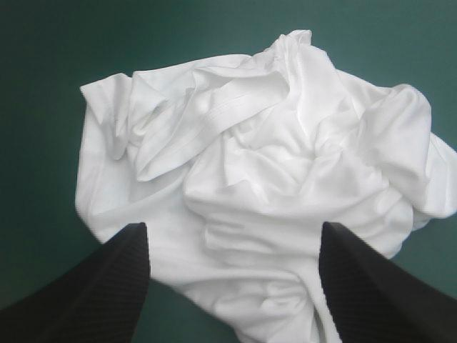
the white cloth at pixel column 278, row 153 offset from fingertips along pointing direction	0.17 m
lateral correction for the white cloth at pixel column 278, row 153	right
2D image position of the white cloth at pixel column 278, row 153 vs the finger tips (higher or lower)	higher
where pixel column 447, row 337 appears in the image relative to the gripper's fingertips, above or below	below
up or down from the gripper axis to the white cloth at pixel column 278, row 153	down
